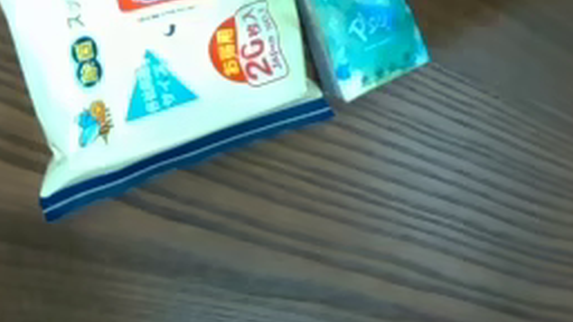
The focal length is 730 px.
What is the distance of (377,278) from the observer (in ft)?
1.34

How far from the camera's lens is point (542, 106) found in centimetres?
44.4

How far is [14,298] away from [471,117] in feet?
0.85

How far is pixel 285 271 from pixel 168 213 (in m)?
0.07

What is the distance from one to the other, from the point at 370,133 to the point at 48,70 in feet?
0.58

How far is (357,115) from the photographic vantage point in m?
0.38

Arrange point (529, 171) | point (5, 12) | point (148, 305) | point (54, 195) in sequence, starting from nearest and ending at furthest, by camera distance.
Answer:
point (5, 12)
point (54, 195)
point (148, 305)
point (529, 171)

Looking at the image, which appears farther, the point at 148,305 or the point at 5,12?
the point at 148,305

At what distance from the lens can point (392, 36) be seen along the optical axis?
343 millimetres

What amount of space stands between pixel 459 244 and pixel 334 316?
0.290 ft

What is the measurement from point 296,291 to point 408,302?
0.247ft

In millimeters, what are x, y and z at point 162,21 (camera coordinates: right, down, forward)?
(-51, -58, 294)

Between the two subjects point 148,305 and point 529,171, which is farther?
point 529,171

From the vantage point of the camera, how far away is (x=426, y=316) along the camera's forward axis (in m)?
0.43

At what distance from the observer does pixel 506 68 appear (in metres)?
0.42

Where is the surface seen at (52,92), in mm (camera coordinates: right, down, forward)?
(-91, -27, 276)

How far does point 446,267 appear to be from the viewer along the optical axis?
0.43m

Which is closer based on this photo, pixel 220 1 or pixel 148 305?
pixel 220 1

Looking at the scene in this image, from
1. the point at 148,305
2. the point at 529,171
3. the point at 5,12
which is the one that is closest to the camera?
the point at 5,12

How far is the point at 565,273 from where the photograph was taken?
1.582 feet

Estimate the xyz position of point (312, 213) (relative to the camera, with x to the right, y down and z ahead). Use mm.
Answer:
(13, 26, 379)

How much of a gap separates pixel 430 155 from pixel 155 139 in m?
0.17

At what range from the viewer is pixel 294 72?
327mm
